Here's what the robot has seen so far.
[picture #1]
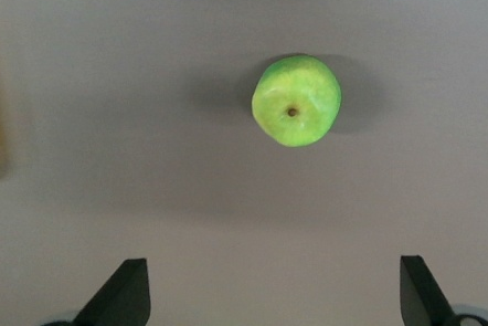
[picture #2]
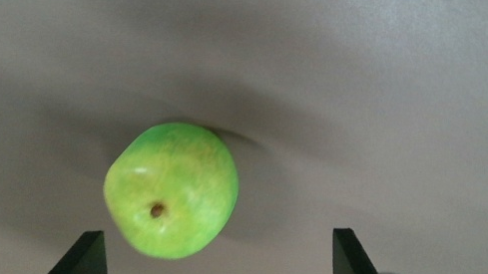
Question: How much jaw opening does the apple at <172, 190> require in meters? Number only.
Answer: 0.080

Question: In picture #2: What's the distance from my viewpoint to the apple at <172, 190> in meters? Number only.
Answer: 0.207

